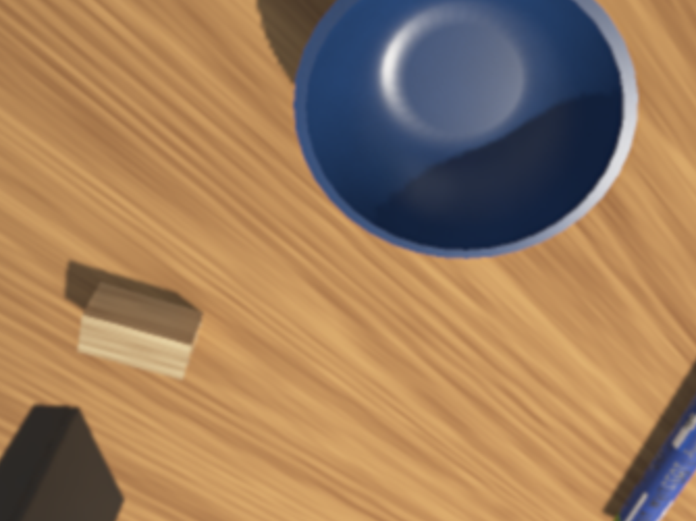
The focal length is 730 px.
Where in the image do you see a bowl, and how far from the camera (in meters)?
[466,102], 0.202 meters

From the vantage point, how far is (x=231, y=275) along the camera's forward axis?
25.9 centimetres

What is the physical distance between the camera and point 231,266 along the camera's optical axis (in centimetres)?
25.7

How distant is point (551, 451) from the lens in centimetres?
30.3

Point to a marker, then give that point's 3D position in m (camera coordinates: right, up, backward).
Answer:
(694, 434), at (0.133, -0.067, -0.264)

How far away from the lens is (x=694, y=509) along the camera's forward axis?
1.048 ft

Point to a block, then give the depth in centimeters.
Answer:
(140,331), 25.8 centimeters

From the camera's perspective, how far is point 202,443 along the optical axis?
32.5 centimetres

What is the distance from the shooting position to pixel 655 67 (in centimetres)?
19.2

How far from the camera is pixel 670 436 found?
10.95 inches

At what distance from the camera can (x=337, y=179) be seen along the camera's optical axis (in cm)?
19.8
